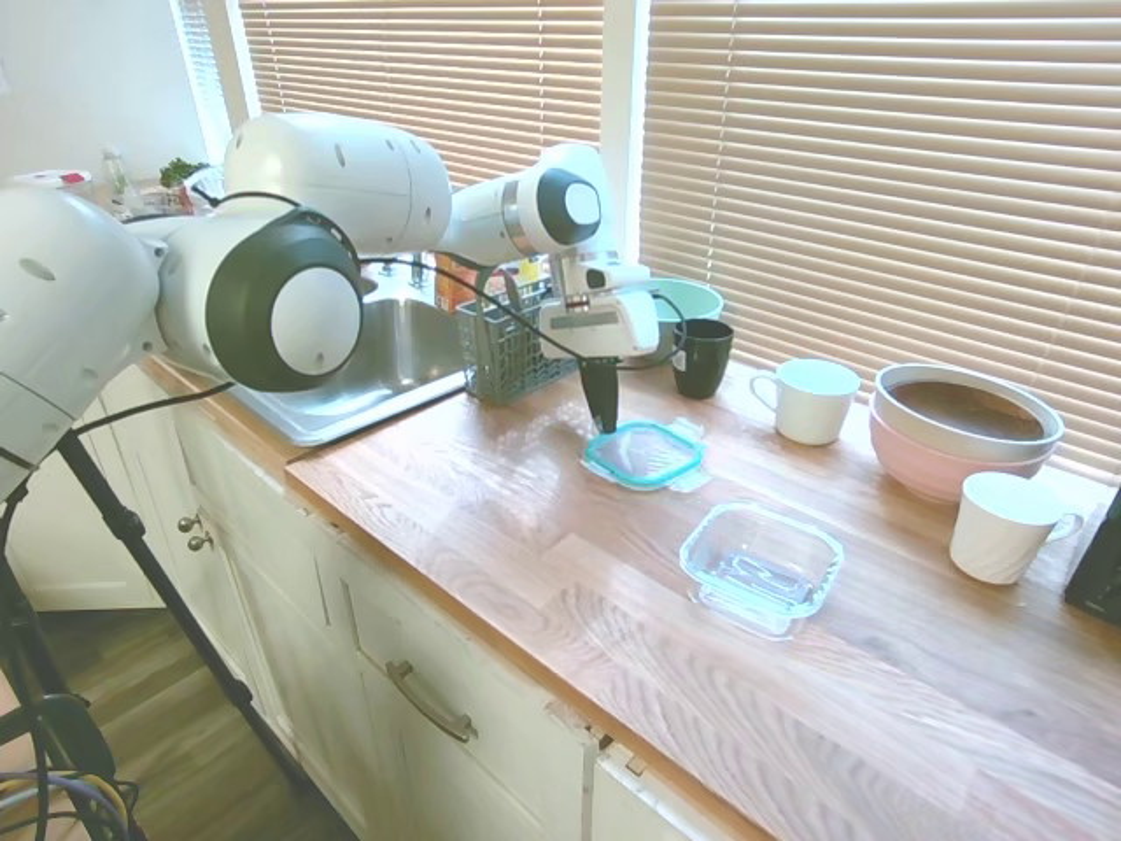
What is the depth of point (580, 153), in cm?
79.3
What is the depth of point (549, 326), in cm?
91.6
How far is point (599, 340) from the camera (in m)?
0.83
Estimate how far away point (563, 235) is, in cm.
73.8
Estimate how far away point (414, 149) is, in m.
0.54
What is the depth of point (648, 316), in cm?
79.1
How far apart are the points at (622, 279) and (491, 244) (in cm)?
15.4
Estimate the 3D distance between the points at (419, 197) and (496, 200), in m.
0.22
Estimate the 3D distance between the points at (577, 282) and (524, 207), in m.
0.12
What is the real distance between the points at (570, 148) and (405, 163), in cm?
31.4
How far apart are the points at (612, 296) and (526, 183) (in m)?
0.16
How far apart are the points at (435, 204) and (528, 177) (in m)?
0.20
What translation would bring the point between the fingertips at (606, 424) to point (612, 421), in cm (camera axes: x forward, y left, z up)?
-0.7, -0.6, 0.5
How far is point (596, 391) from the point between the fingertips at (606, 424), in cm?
4.8
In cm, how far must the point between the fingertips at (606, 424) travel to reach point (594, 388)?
5.2
